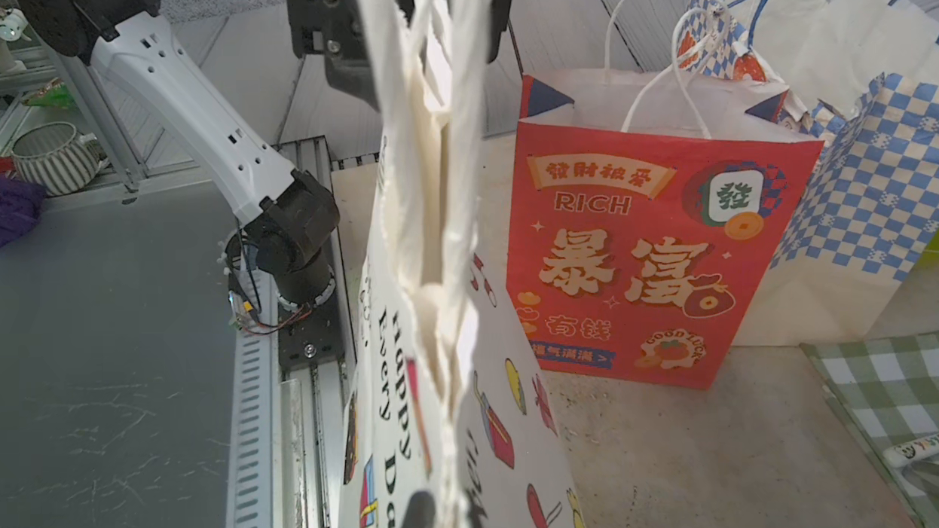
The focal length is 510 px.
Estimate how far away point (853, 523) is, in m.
0.403
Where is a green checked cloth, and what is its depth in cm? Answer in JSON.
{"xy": [907, 385], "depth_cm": 46.9}
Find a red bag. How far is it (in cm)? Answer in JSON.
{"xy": [646, 225], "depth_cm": 39.6}
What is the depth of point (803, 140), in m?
0.336
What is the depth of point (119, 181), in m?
0.752
